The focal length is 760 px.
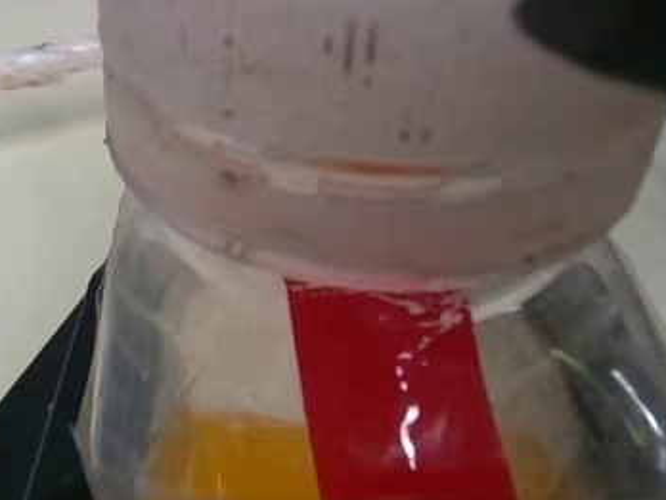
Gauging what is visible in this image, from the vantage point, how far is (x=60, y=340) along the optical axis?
2.79 inches

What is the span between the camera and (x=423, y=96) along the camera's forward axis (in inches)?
2.53

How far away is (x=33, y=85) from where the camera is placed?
32.8 centimetres

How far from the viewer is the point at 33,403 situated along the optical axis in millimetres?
66

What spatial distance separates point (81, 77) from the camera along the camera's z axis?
0.36m
